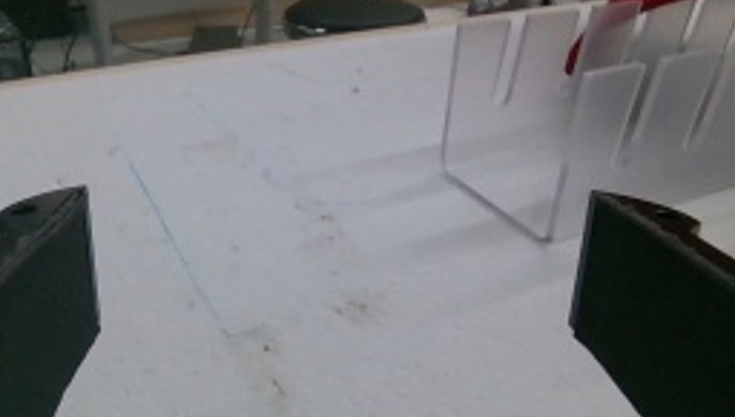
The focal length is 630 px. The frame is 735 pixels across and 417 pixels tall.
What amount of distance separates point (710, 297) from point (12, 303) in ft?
0.269

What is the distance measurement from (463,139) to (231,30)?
2422 mm

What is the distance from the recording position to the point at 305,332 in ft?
0.644

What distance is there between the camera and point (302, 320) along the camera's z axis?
0.658ft

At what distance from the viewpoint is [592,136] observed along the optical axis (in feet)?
0.749

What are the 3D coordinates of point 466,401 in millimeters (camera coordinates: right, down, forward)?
(26, 53, 179)

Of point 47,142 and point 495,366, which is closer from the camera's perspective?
point 495,366

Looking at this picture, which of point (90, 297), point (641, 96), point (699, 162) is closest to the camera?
point (90, 297)

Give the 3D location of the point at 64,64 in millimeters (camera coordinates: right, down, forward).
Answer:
(-1133, -539, 2182)

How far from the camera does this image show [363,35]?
0.475 m

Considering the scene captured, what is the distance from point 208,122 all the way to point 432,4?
3.065m

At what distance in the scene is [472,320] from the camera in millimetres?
208

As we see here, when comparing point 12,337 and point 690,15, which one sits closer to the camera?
point 12,337

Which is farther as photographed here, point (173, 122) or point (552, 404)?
point (173, 122)

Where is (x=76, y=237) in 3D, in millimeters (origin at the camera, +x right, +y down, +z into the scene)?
(-43, 4, 88)

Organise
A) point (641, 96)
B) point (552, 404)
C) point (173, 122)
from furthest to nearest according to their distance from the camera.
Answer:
point (173, 122), point (641, 96), point (552, 404)

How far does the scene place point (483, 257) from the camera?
0.781 ft

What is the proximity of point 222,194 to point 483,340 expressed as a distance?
4.93 inches

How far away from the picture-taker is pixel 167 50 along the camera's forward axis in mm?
2411

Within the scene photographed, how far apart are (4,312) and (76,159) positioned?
0.240m

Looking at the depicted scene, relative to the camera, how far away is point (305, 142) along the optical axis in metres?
0.310

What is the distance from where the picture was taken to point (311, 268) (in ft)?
0.735

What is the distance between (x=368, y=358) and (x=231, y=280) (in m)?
0.057
